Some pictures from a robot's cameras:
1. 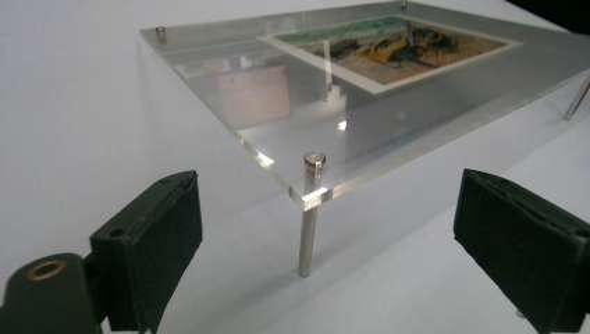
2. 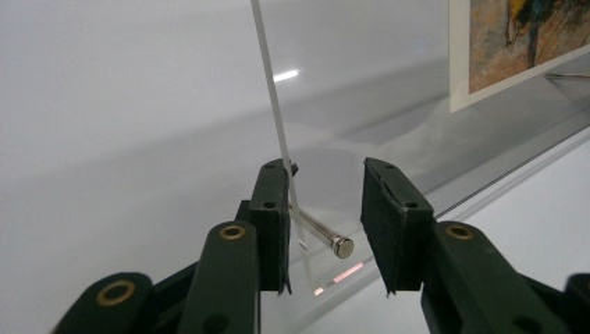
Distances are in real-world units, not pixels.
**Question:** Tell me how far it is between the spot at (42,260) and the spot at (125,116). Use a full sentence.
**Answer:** The straight-line distance between the spot at (42,260) and the spot at (125,116) is 8.6 centimetres.

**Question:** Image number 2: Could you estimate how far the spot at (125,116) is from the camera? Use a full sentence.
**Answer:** The image puts the spot at (125,116) at a depth of 17.6 centimetres.

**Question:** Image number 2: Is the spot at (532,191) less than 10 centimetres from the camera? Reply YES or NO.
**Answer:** NO.

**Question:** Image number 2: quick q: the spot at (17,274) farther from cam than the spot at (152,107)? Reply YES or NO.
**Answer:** NO.

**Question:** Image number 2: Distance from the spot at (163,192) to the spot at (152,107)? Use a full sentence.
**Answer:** Taking depth into account, the spot at (152,107) and the spot at (163,192) are 6.1 centimetres apart.

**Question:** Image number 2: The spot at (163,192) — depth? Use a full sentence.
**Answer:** The spot at (163,192) sits 15.3 centimetres from the camera.

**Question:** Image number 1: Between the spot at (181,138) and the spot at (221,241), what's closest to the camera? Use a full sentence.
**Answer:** For the spot at (181,138) versus the spot at (221,241), closer to the camera is the spot at (221,241).

